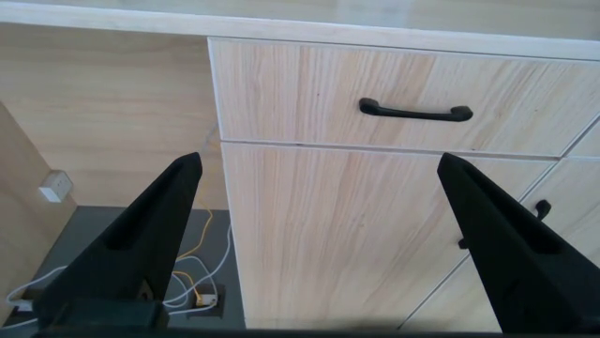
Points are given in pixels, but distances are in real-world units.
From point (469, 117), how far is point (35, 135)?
1285mm

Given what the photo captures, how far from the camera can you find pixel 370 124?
0.355m

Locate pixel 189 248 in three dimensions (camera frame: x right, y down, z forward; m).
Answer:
(-0.428, 0.273, 1.217)

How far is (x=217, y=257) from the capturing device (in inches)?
47.26

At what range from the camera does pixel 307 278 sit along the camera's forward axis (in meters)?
0.653

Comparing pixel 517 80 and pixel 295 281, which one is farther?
pixel 295 281

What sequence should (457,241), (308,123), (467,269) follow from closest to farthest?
(308,123) < (457,241) < (467,269)

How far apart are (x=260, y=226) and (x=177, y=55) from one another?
58.9 centimetres

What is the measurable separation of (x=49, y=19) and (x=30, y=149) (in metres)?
1.051

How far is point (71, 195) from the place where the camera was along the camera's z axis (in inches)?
50.20

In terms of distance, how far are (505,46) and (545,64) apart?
0.160 feet

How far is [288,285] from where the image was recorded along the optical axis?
67.9cm

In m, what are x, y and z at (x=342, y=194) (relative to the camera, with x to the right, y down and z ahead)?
(0.058, 0.026, 0.448)

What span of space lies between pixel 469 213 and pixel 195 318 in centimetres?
114.9

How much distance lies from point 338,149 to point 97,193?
1.242m

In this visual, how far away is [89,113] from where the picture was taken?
0.987 m

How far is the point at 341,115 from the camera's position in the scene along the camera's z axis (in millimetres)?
345

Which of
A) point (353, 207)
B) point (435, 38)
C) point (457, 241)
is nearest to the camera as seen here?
point (435, 38)

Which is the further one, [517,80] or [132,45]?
[132,45]

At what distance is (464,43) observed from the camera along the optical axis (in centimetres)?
28.9

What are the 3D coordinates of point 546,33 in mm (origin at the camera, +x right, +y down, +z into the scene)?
(221, -130, 291)

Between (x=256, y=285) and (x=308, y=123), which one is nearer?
(x=308, y=123)

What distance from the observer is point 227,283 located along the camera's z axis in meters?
1.149
